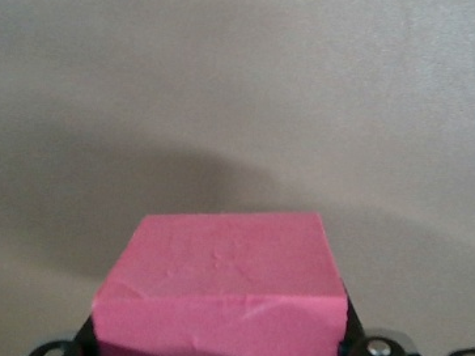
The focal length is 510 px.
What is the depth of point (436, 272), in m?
0.24
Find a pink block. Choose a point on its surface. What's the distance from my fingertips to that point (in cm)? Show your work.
Where the fingertips would meet: pixel (228, 296), depth: about 16.4 cm
Pink block: pixel (220, 309), depth: about 11.0 cm
Ahead = object depth - fingertip depth = 11.0 - 16.4 = -5.4 cm
Right of the fingertips: about 0.2 cm
Down from the fingertips: about -1.7 cm
Total distance = sqrt(ahead^2 + right^2 + down^2) = sqrt((-5.4)^2 + 0.2^2 + (-1.7)^2) = 5.7 cm
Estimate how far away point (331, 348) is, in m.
0.11
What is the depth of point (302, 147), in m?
0.23
